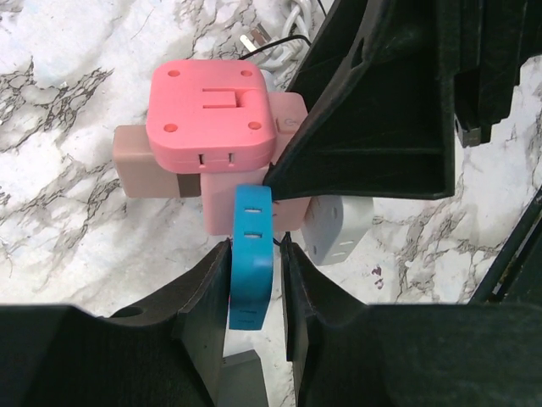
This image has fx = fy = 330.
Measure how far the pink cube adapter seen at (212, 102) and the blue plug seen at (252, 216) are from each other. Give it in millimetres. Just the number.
57

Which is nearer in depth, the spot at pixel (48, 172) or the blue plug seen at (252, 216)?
blue plug seen at (252, 216)

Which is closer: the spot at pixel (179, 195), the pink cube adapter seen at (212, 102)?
pink cube adapter seen at (212, 102)

